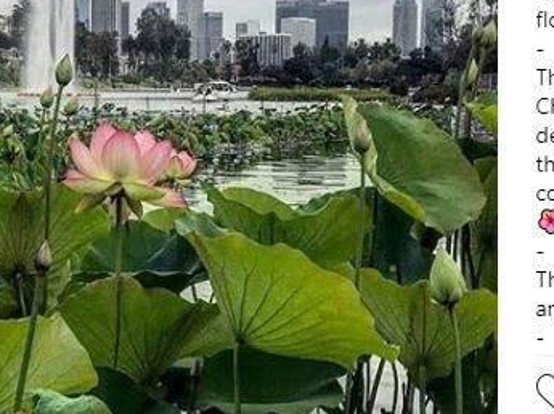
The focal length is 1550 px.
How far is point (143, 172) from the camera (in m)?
2.32
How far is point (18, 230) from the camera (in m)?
2.53
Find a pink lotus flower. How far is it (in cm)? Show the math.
Location: (121, 167)
Edges: (71, 159), (183, 198)
Size in pixels = sqrt((183 - 71)**2 + (198 - 159)**2) = 119 px
Real size ~ 17.7 cm
Distance = focal length * real size / size in pixels = 1550 * 17.7 / 119 = 230.5 cm
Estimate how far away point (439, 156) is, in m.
2.71
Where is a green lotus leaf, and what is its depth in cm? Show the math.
Location: (288, 302)
Edges: (195, 247), (391, 357)
Size in pixels = sqrt((391 - 195)**2 + (357 - 247)**2) = 225 px
Real size ~ 31.3 cm
Distance = focal length * real size / size in pixels = 1550 * 31.3 / 225 = 215.6 cm
